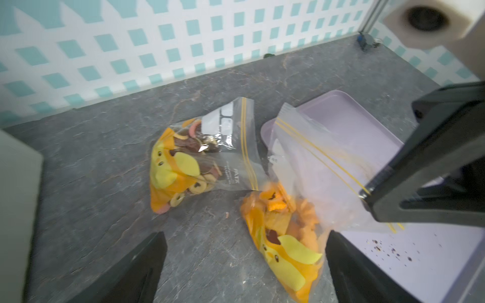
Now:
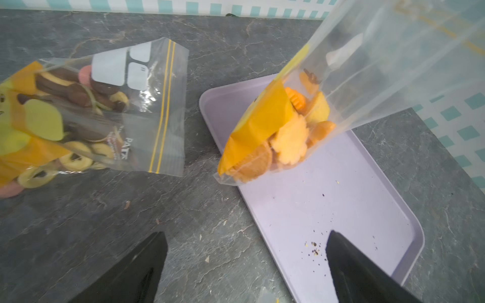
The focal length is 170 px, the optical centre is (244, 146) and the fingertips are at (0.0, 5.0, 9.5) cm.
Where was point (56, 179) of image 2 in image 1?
[183, 200]
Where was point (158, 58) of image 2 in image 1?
[237, 111]
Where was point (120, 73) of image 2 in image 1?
[216, 126]
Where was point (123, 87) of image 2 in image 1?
[218, 135]
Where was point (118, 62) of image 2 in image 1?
[215, 119]
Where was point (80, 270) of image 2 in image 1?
[209, 259]
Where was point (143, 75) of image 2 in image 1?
[230, 124]
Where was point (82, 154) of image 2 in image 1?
[202, 182]
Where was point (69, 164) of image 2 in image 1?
[193, 189]
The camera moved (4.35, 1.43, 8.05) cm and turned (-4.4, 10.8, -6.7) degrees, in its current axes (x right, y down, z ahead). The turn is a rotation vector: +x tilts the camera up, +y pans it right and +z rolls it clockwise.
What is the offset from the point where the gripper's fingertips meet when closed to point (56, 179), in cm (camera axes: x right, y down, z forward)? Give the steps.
In image 1: (183, 200)
Lens distortion: small
Corrected for the turn = (183, 200) rotated by (4.4, -10.8, 6.7) degrees = (140, 180)
Parallax in x = 140 − 56 = 84 px
Pixels from centre = 140 − 244 = -104 px
Depth = (focal length × move right − pixels from centre × move ahead) ÷ parallax = (170 × 4.35 − (-104) × 8.05) ÷ 84 = (739.5 − (-837.2)) ÷ 84 = 1576.7 ÷ 84 = 18.8 cm
Right of the camera ≈ -20.9 cm
Down from the camera ≈ 3.4 cm
From the fingertips = (right, down, depth) − fingertips = (-20.9, 3.4, 18.8) − (0.0, 5.0, 9.5) = (-20.9, -1.6, 9.3) cm
If I closed now, would that point be between the fingertips? no
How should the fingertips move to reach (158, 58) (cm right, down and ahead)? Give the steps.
In image 1: (237, 111)
Lens distortion: small
Corrected for the turn = (237, 111) rotated by (4.4, -10.8, 6.7) degrees = (209, 94)
Parallax in x = 209 − 158 = 51 px
Pixels from centre = 209 − 244 = -35 px
Depth = (focal length × move right − pixels from centre × move ahead) ÷ parallax = (170 × 4.35 − (-35) × 8.05) ÷ 51 = (739.5 − (-281.75)) ÷ 51 = 1021.25 ÷ 51 = 20.0 cm
Right of the camera ≈ -10.2 cm
Down from the camera ≈ -9.7 cm
From the fingertips = (right, down, depth) − fingertips = (-10.2, -9.7, 20.0) − (0.0, 5.0, 9.5) = (-10.2, -14.7, 10.5) cm
If I closed now, would that point be between the fingertips? no
